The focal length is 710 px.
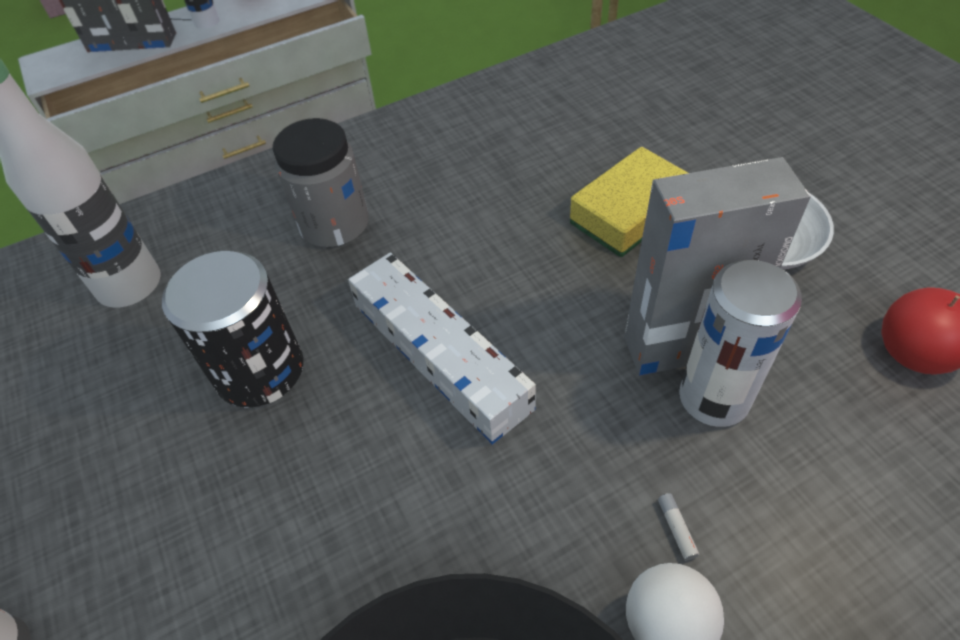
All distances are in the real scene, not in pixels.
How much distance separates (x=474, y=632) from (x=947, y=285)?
484 mm

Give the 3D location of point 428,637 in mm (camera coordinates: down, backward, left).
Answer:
(199, -441, 32)

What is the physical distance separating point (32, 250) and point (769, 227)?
66.1 cm

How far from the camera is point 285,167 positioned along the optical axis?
592 mm

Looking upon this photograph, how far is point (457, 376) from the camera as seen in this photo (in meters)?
0.523

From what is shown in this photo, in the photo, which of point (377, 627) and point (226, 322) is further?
point (226, 322)

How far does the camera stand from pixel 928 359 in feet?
1.685

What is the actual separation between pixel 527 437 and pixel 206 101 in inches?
53.09

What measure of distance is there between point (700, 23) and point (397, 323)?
1.901ft

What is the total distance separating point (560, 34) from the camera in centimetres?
254.9

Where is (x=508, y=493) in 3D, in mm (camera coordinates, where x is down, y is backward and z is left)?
(124, -506, -20)

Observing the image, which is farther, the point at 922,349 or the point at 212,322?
the point at 922,349

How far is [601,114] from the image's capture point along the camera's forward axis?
30.05 inches

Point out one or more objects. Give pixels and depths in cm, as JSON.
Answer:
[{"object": "box", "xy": [701, 245], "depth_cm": 44.7}, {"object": "ball", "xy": [674, 605], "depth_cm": 40.0}]

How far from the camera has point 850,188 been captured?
67.4 cm

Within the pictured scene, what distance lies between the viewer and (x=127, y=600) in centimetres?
47.5

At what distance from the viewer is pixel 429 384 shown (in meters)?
0.566
